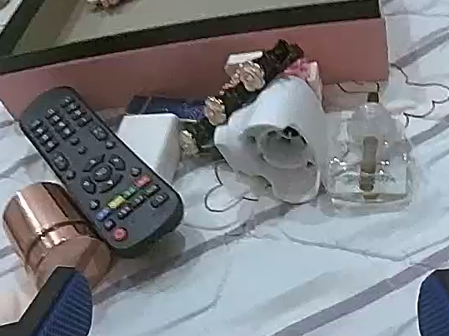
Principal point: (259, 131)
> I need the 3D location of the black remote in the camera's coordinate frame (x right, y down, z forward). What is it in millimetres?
(-68, 27, 261)
